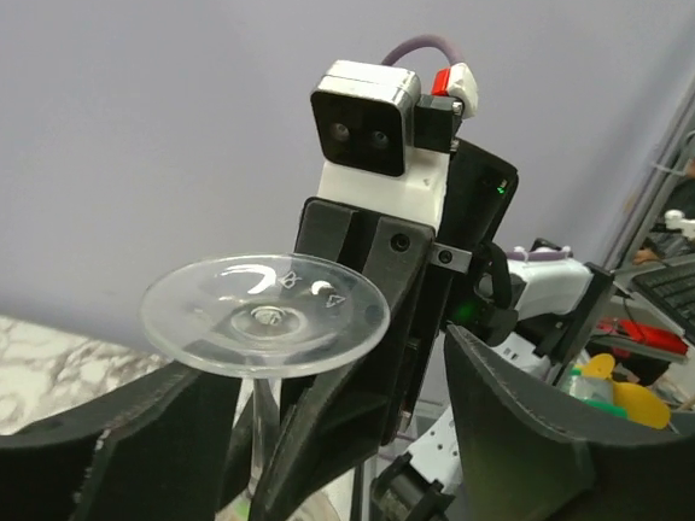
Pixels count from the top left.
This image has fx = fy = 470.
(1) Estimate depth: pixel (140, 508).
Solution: 0.080 metres
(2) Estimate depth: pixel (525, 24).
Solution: 0.592 metres
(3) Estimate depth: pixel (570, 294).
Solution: 0.481 metres
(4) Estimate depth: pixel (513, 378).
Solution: 0.098 metres
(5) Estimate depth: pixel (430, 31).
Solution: 0.604 metres
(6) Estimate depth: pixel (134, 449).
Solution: 0.078 metres
